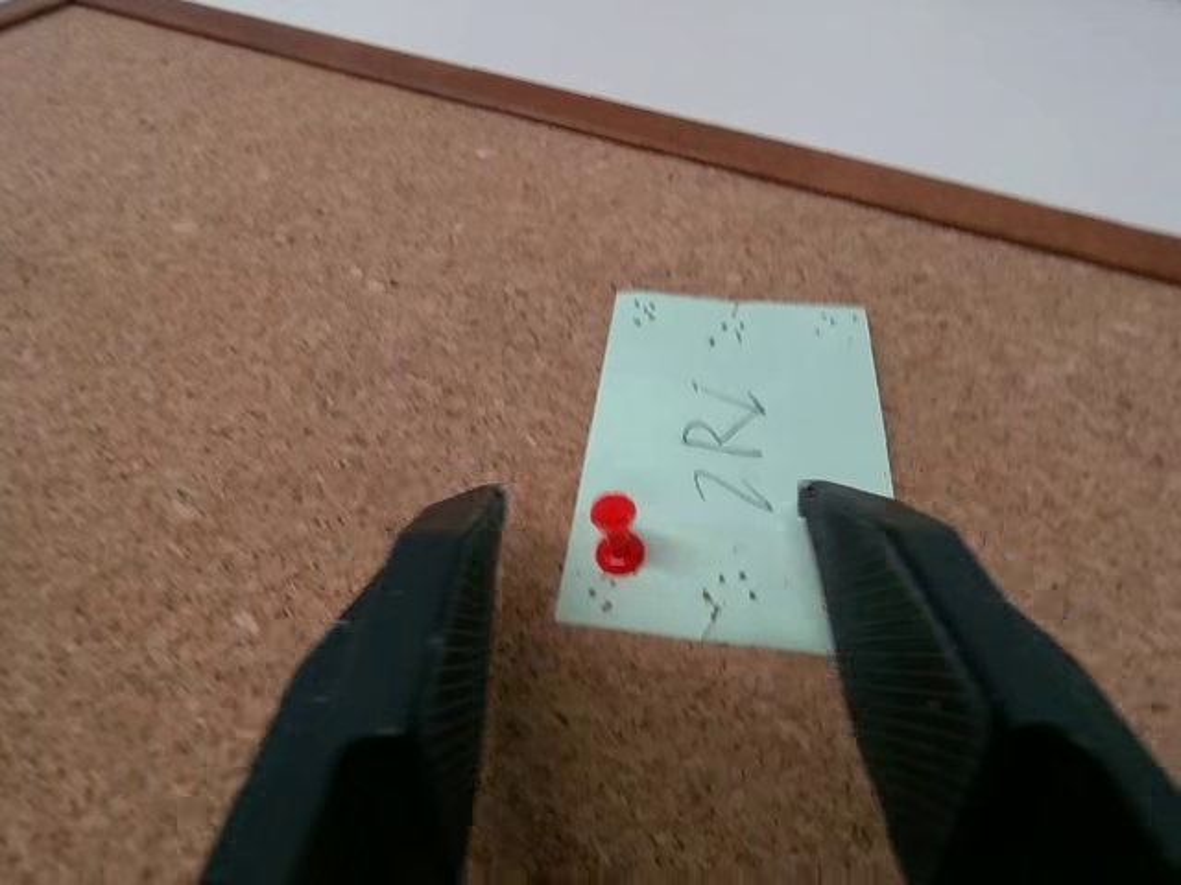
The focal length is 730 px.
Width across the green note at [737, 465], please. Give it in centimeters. 5 centimeters
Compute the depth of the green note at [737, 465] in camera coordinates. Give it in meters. 0.12 meters
